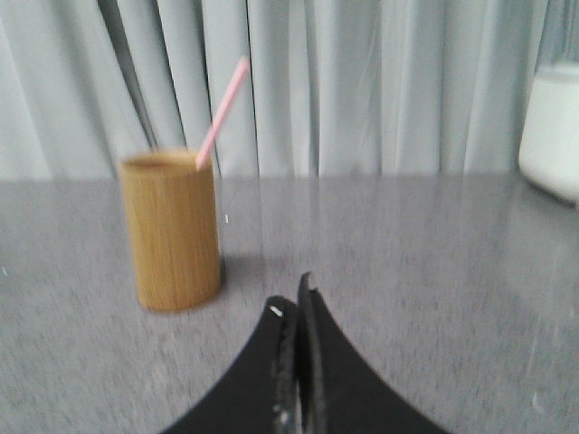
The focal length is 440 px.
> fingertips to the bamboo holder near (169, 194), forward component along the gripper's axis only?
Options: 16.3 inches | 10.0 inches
10.0 inches
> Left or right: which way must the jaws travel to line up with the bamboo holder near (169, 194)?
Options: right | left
left
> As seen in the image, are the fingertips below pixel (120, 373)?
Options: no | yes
no
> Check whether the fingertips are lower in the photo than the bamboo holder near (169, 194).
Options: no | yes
yes
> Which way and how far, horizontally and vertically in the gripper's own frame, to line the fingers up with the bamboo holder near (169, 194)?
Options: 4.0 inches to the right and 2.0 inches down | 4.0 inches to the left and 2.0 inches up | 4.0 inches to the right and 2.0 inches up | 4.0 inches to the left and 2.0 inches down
4.0 inches to the left and 2.0 inches down
